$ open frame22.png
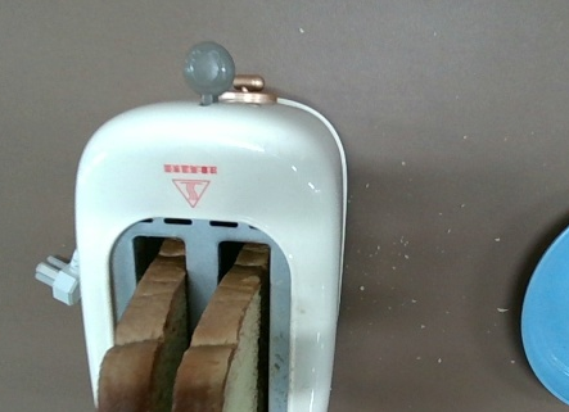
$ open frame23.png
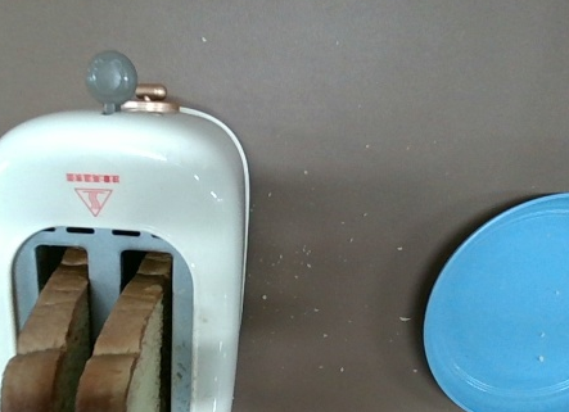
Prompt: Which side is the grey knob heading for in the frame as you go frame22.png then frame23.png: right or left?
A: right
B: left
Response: B

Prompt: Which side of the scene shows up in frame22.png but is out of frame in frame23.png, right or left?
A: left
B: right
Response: A

